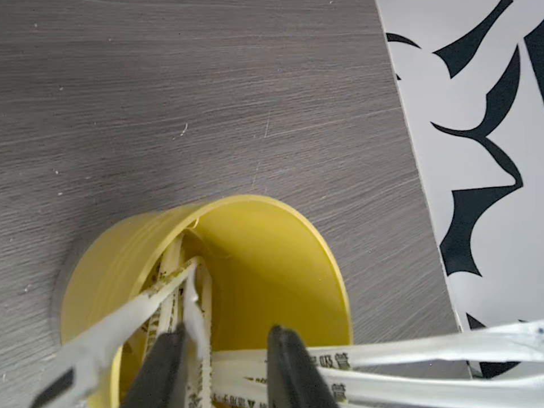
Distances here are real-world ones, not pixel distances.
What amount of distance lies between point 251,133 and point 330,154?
0.363 ft

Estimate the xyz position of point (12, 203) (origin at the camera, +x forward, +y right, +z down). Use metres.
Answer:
(0.231, -0.170, 0.000)

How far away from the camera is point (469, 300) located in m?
0.621

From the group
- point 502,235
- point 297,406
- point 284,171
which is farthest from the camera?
point 502,235

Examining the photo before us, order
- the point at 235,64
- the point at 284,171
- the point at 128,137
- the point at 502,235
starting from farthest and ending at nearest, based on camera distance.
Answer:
the point at 502,235 → the point at 284,171 → the point at 235,64 → the point at 128,137

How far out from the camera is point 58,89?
0.249 meters

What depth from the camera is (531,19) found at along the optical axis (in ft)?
1.536

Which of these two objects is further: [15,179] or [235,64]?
[235,64]

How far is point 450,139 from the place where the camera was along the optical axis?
573mm

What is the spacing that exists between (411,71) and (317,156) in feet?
0.881

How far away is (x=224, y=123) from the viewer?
13.52 inches

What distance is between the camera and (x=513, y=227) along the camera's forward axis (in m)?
0.549

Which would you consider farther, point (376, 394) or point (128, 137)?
point (128, 137)

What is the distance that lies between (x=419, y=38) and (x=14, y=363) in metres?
0.593

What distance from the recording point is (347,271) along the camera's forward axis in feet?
1.431

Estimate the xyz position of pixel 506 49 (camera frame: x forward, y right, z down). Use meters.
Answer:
(0.494, 0.289, -0.184)

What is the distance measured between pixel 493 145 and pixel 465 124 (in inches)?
1.63

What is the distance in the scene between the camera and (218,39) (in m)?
0.344

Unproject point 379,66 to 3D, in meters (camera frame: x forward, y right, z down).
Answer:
(0.506, 0.140, -0.174)

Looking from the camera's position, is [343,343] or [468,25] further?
[468,25]

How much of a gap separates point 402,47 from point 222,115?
1.228 ft

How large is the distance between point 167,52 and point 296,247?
0.208m

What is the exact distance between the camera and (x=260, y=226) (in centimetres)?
19.9
